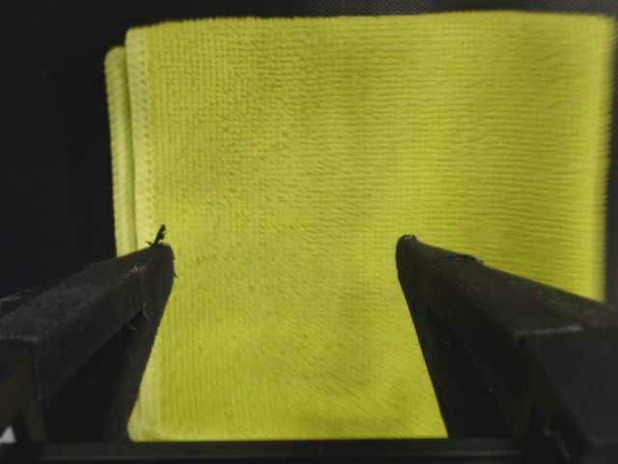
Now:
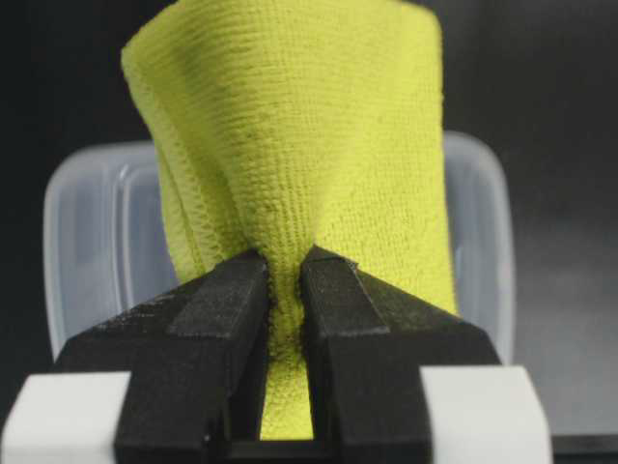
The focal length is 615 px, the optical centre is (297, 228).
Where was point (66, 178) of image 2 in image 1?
out of view
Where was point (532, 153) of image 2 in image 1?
out of view
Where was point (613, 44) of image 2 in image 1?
out of view
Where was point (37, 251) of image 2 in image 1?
out of view
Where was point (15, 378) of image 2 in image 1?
out of view
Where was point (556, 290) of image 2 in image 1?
out of view
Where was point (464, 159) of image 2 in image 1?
out of view
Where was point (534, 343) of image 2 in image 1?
out of view
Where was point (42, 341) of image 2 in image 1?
out of view
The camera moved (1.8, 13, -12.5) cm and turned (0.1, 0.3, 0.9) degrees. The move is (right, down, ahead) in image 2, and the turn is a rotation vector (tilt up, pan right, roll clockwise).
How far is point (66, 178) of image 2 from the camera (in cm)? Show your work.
Match in image 1: out of view, so can't triangulate
Depth by eye ≈ 32.7 cm
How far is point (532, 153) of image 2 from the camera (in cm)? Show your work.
Match in image 1: out of view, so can't triangulate
Depth by eye ≈ 34.6 cm
